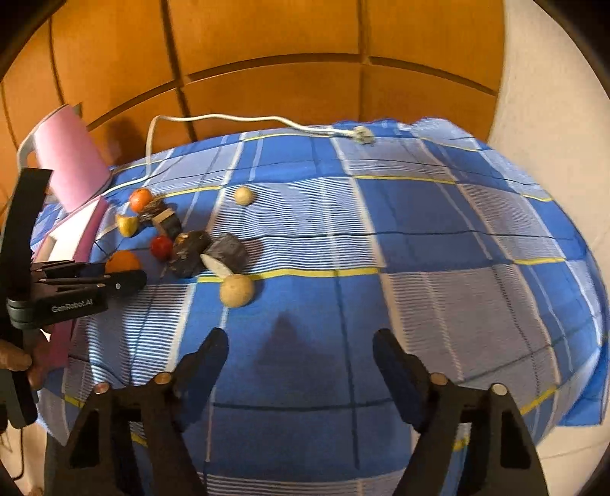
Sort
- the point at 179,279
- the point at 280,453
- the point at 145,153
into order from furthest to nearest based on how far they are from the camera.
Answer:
the point at 145,153, the point at 179,279, the point at 280,453

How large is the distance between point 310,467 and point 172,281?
0.195 metres

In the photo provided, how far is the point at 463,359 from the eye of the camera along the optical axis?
13.4cm

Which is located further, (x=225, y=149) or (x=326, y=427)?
(x=225, y=149)

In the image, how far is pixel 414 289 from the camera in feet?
0.594

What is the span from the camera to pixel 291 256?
213mm

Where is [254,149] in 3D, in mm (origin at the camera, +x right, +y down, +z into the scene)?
(-80, -203, 364)

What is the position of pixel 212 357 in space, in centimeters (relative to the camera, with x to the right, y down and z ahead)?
(-3.7, 3.8, 8.9)

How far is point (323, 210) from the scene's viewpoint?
25.2cm

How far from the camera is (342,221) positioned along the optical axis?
0.786 feet

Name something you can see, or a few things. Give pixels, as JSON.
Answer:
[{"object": "pink kettle", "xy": [72, 160]}]

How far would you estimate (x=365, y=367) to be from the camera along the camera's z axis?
143mm

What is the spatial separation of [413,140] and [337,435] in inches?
18.80

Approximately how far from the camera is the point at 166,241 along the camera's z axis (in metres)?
0.214

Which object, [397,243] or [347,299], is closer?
[347,299]

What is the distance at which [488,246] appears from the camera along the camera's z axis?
0.673 ft

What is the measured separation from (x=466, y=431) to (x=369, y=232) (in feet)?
0.657

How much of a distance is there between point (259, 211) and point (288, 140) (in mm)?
199
